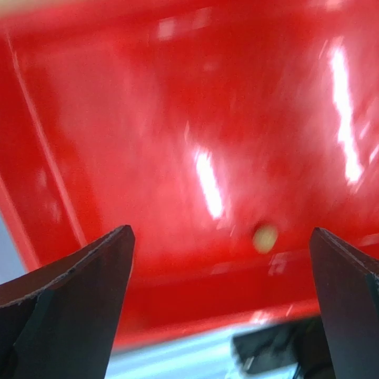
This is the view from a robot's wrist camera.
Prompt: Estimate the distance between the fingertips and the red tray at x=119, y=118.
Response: 21.8 cm.

